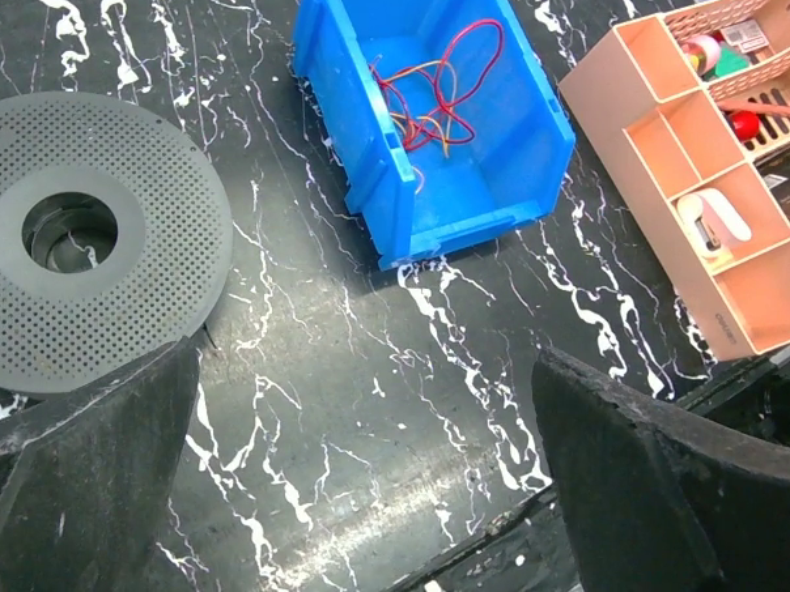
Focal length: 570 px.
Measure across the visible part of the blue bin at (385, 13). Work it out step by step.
Actual size ≈ 17.2 cm
Edge pixels: (328, 129), (531, 52)
Size in the image = √((531 − 328)² + (129 − 52)²) = 217 px
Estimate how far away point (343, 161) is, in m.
0.481
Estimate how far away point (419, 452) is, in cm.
43.9
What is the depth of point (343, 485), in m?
0.416
